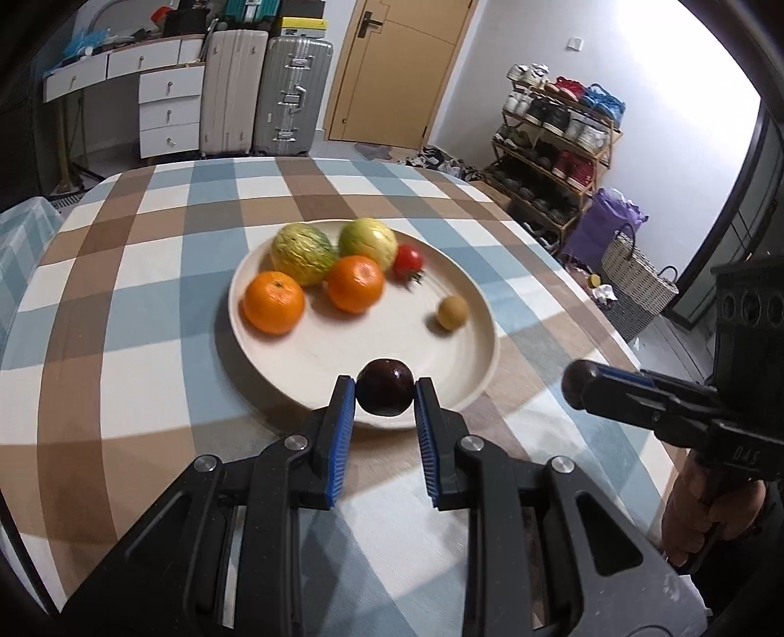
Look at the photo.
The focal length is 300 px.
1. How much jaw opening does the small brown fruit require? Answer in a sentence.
The small brown fruit is approximately 3.1 centimetres in width.
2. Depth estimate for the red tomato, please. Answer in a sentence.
The red tomato sits 28.8 centimetres from the camera.
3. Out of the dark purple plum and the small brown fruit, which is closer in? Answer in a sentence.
Out of the dark purple plum and the small brown fruit, closest to the camera is the dark purple plum.
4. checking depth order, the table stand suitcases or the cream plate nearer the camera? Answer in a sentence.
For the table stand suitcases versus the cream plate, closer to the camera is the cream plate.
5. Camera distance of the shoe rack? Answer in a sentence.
Measured from the camera, the shoe rack is 146.7 centimetres away.
